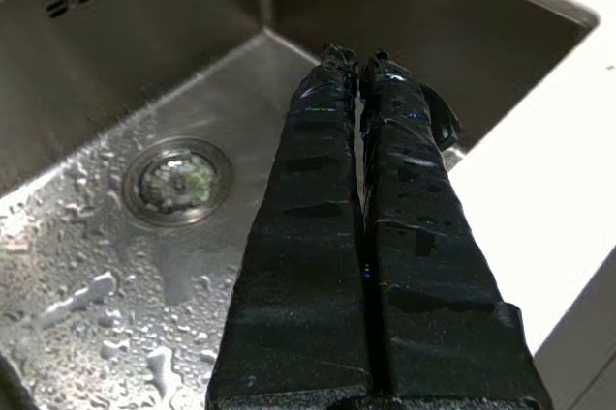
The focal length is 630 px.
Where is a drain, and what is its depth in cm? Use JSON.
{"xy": [179, 175], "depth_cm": 68.6}
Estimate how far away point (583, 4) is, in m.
0.51
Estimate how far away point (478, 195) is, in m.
0.39
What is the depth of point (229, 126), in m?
0.73
